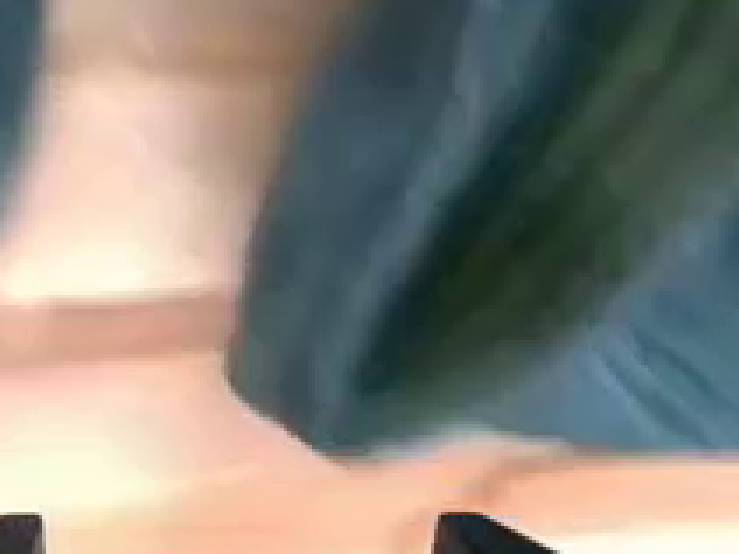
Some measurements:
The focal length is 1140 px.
Prompt: In terms of distance to the camera, which is greater: the surface at column 313, row 15 or the surface at column 292, row 520?
Response: The surface at column 292, row 520

Prompt: Which one is less deep in the scene, the surface at column 705, row 548 or the surface at column 89, row 1?
Response: The surface at column 89, row 1

Prompt: Quick one: how much further out is the surface at column 656, row 415 than the surface at column 572, row 131?
Response: 8.2 cm

Prompt: Is distance camera to the surface at column 99, row 408 smaller than 10 cm?
Response: No

Prompt: how far apart the surface at column 292, row 520 and the surface at column 656, row 415
Response: 6.8 cm

